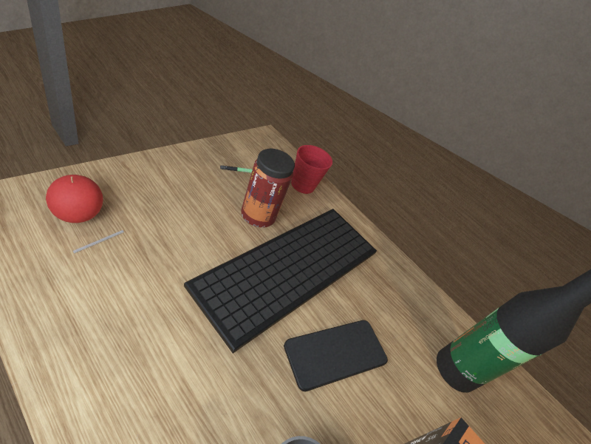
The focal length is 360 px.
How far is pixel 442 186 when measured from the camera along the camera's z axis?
2574mm

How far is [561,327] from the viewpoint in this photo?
0.447 meters

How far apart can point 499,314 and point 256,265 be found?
370 mm

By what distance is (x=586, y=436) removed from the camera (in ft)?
1.967

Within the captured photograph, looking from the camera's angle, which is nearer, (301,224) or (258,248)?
(258,248)

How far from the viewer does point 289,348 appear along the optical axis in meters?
0.536

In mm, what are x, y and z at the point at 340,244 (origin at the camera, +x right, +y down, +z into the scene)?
(89, 44, 705)

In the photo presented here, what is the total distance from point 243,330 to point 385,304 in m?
0.275

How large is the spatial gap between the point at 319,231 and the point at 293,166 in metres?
0.156

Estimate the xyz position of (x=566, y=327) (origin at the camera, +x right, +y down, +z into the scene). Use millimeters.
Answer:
(336, 130, 447)

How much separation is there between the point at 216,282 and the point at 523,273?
7.274 feet

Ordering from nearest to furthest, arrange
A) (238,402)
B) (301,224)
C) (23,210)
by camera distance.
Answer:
(238,402)
(23,210)
(301,224)

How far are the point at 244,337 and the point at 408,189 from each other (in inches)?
83.19

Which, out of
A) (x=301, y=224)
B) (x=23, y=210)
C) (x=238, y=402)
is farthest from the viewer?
(x=301, y=224)

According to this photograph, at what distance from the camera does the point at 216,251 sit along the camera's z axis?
2.046ft

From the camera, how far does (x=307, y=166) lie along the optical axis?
0.735 m

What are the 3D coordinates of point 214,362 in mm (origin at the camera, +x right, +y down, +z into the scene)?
(-112, 193, 498)

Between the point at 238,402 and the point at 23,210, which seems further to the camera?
the point at 23,210

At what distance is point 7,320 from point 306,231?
1.530ft

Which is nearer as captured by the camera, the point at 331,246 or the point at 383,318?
the point at 383,318

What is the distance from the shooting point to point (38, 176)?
0.615m

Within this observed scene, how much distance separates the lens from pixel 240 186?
29.56 inches

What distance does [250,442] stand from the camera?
0.446 m
